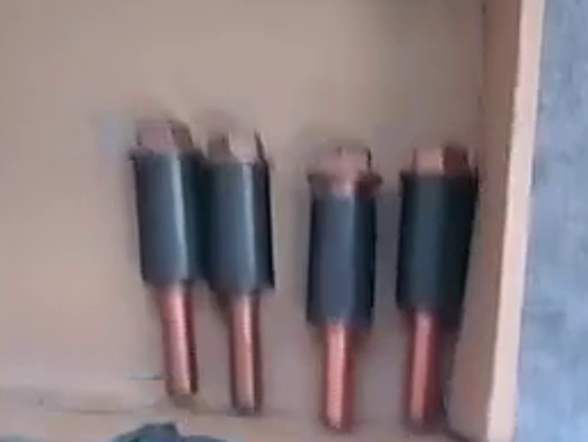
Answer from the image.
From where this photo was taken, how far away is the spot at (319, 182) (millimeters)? 278 millimeters.
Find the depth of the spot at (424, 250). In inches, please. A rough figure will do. 10 inches.
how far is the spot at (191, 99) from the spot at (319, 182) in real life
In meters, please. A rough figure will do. 0.05 meters.
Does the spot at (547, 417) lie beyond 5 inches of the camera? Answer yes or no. Yes.
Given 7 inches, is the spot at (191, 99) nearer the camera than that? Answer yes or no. No.
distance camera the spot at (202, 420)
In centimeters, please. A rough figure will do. 27 centimeters.
